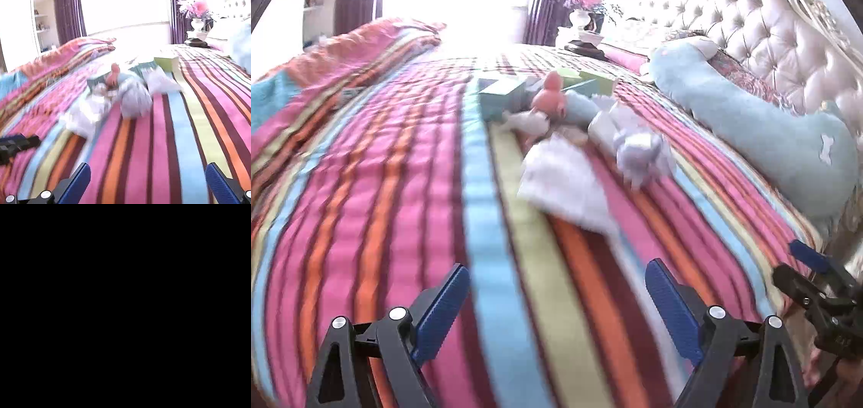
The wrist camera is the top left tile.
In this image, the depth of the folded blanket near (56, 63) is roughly 0.820 m.
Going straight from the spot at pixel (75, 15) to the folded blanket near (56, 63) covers 2.513 m.
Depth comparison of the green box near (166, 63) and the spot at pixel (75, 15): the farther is the spot at pixel (75, 15).
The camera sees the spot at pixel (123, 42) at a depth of 2.795 m.
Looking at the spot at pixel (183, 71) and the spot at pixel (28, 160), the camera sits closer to the spot at pixel (28, 160).
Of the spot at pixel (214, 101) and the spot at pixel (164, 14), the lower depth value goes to the spot at pixel (214, 101).
